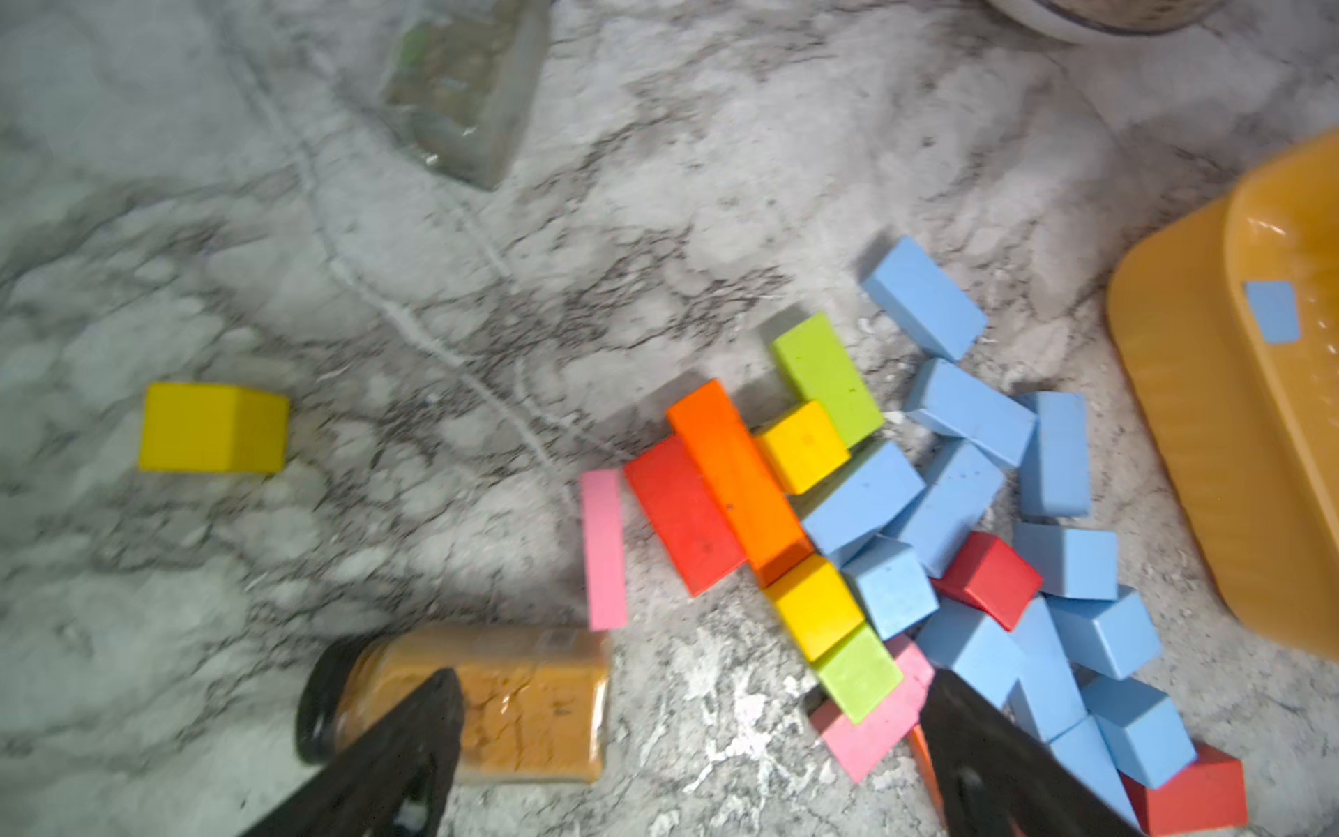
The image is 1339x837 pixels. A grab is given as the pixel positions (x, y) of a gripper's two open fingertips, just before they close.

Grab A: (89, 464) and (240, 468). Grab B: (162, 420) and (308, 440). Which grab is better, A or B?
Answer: B

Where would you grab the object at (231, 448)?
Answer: [[235, 340], [245, 523]]

